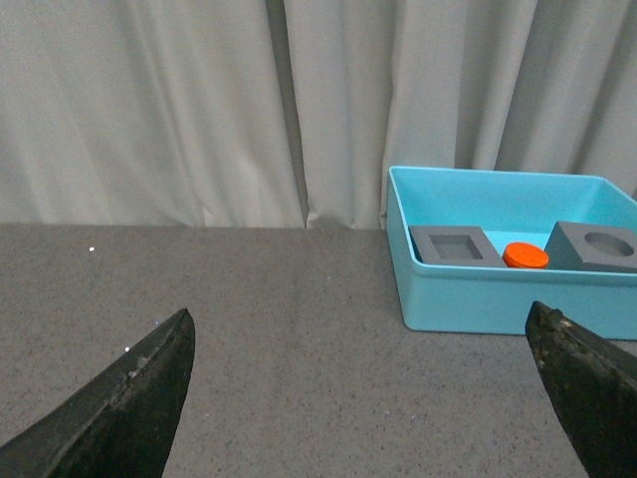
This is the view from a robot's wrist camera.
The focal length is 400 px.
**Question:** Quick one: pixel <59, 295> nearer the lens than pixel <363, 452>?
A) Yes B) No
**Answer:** B

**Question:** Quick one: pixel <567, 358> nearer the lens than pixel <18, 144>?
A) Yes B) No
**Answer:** A

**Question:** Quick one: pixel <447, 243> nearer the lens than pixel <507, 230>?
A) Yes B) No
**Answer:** A

